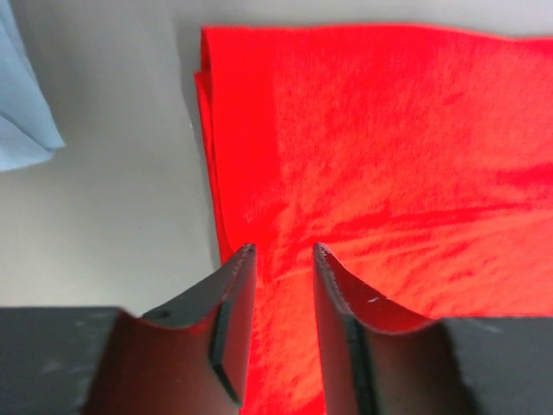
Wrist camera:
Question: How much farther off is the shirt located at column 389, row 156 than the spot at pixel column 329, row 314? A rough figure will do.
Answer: 5 inches.

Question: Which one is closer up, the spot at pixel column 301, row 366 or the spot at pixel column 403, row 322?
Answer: The spot at pixel column 403, row 322.

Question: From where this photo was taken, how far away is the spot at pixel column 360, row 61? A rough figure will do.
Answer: 7 inches.

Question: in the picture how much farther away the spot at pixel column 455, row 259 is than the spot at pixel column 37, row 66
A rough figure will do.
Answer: 4 inches.

